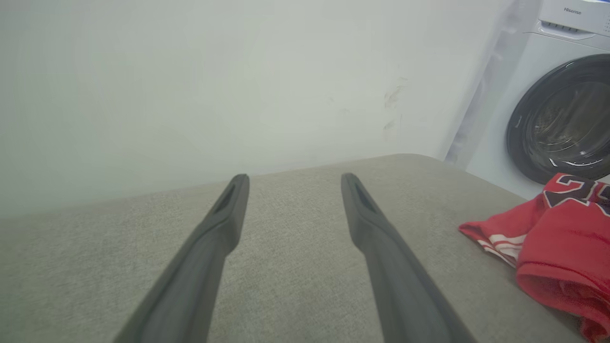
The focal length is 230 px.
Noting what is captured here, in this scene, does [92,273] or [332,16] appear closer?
[92,273]

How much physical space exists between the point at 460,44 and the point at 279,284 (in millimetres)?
899

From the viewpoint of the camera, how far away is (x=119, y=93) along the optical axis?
36.2 centimetres

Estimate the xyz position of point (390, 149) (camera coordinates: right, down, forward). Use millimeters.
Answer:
(294, -43, 799)

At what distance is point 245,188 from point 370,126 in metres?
0.66

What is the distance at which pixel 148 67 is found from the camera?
370mm

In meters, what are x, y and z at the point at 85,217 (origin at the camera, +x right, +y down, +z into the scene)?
(-0.245, 0.062, 0.254)

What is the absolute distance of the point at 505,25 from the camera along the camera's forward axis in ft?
2.58

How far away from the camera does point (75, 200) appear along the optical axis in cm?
38.3

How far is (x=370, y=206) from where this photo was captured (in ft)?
0.28

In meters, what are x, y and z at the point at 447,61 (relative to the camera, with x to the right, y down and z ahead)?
(0.465, -0.327, 0.748)

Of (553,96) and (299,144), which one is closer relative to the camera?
(299,144)

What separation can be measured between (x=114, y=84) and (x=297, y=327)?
1.379 ft

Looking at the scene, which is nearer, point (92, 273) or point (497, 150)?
point (92, 273)

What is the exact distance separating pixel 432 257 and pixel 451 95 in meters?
0.78

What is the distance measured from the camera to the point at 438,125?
0.87 m

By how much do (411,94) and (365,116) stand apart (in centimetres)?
19.1

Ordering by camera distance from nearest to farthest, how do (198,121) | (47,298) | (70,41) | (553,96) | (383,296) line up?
1. (383,296)
2. (47,298)
3. (70,41)
4. (198,121)
5. (553,96)

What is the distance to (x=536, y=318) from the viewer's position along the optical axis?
7.85 inches

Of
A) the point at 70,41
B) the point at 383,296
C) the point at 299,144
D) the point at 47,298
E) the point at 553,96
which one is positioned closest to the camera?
the point at 383,296

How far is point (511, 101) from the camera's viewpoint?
807 mm

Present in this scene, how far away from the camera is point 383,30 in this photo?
0.59m

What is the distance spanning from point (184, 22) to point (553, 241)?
0.56 m
